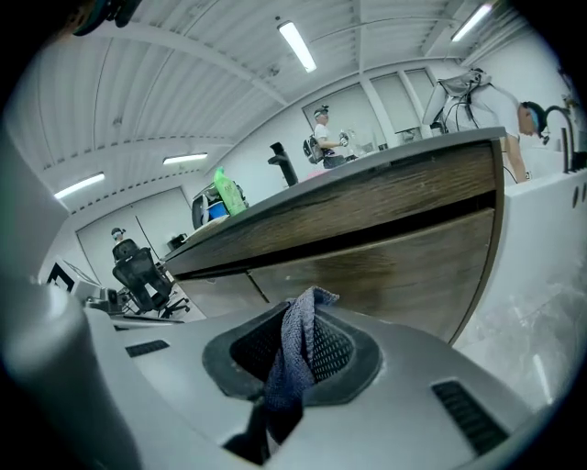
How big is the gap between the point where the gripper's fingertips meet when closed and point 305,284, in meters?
0.10

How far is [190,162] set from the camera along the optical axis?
10.979 feet

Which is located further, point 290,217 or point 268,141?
point 268,141

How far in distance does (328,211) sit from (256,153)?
167.25 inches

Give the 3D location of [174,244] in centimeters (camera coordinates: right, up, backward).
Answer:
(-318.5, -25.1, -305.0)

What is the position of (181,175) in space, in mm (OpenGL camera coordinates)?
(-3707, 1958, -3633)

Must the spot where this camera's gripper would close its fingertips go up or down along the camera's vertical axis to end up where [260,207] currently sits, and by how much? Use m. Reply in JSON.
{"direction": "up", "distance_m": 0.087}

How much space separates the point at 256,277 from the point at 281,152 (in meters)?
0.47

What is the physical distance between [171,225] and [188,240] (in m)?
4.39

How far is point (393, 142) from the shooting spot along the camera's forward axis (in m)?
2.47

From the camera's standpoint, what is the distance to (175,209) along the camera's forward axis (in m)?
3.52

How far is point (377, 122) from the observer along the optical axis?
2434mm

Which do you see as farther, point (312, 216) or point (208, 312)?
point (208, 312)

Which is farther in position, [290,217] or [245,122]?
[245,122]

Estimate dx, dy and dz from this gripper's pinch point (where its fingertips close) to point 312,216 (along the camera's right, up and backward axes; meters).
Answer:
(0.027, 0.074, -0.041)

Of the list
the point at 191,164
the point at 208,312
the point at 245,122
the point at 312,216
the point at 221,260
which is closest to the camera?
the point at 312,216

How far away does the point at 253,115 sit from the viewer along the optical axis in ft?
9.13

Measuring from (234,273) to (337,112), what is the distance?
3.99m

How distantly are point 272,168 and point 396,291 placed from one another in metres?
4.00

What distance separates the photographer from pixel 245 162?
3.75 meters

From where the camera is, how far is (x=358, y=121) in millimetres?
2564

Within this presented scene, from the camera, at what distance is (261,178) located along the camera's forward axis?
381.1 cm

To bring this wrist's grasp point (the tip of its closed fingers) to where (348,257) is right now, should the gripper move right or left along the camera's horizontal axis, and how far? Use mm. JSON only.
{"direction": "right", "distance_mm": 73}

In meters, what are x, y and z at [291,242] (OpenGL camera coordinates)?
(-0.003, -0.009, -0.171)

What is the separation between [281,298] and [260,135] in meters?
4.29

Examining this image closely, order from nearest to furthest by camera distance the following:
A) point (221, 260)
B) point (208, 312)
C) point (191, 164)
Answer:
point (221, 260), point (208, 312), point (191, 164)

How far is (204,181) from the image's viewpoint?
14.409ft
